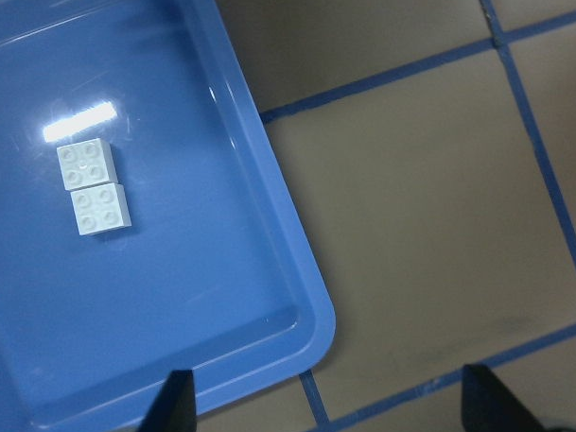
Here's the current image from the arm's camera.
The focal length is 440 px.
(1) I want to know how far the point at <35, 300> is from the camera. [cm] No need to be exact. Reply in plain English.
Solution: The point at <35, 300> sits about 33 centimetres away.
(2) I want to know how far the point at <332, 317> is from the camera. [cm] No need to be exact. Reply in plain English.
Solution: Around 31 centimetres.
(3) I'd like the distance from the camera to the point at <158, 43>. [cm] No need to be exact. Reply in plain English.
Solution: Roughly 34 centimetres.
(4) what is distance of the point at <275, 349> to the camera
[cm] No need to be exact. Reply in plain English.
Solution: Looks like 32 centimetres.
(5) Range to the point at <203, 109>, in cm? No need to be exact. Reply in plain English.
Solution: That's 34 centimetres.
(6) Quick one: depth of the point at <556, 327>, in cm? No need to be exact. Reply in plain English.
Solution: It's about 35 centimetres away.
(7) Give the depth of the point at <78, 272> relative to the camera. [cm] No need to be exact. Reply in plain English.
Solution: Estimated at 33 centimetres.
